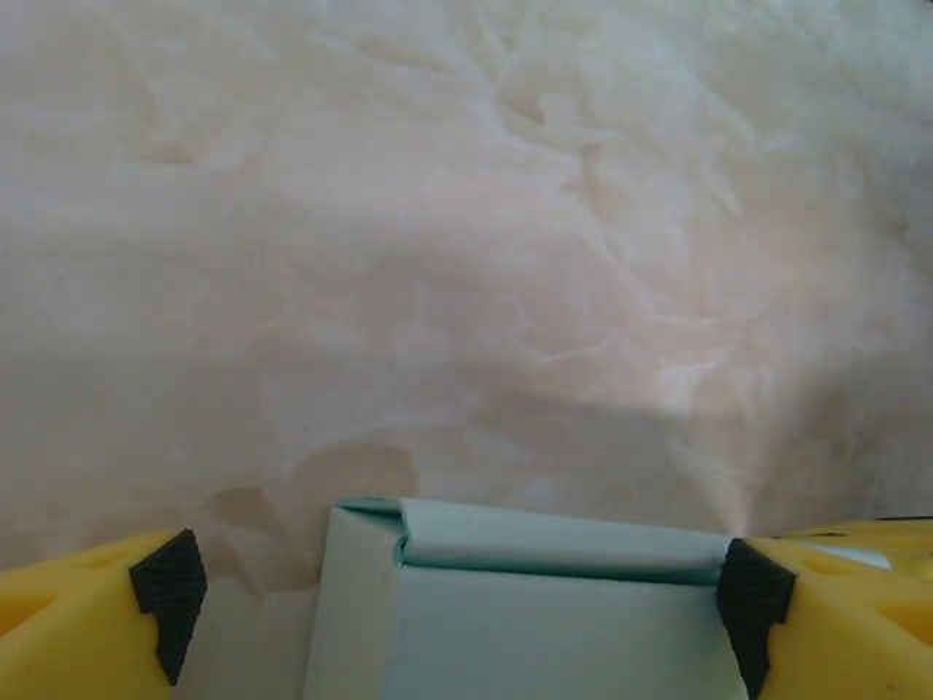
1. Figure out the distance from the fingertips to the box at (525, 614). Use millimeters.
approximately 14 millimeters
